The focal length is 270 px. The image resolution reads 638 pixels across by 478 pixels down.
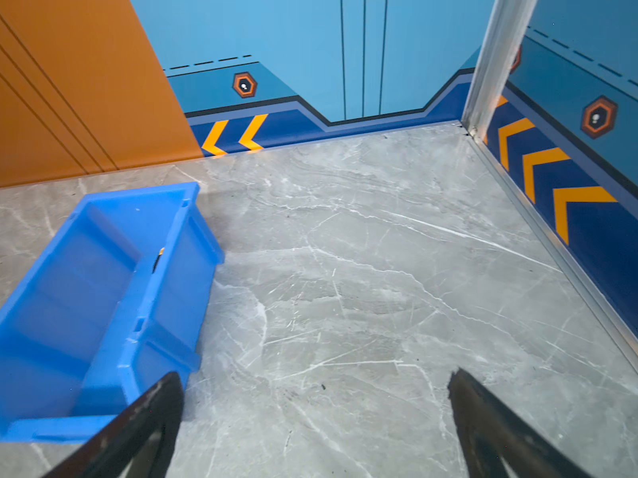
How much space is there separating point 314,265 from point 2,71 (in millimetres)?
631

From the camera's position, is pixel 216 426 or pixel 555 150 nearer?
pixel 216 426

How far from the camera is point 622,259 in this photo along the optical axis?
0.329 metres

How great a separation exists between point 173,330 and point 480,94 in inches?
24.75

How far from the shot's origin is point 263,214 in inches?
17.48

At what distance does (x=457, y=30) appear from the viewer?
1.497 ft

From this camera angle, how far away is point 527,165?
1.499 feet

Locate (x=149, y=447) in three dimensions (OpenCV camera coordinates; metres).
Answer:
(-0.050, 0.058, 0.081)

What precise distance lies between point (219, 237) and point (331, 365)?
253 millimetres

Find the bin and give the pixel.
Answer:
[140,298]

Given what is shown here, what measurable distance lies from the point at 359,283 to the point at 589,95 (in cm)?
37.1

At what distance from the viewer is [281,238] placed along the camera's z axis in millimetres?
409

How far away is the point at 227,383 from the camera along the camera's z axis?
29.7 centimetres

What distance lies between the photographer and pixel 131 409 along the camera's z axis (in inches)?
2.96

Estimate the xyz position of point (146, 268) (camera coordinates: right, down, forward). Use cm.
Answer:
(-25.8, 4.1, 39.9)

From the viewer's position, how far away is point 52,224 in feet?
1.606

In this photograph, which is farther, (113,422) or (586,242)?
(586,242)

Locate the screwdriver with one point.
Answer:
(156, 261)

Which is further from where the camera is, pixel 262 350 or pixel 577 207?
pixel 577 207
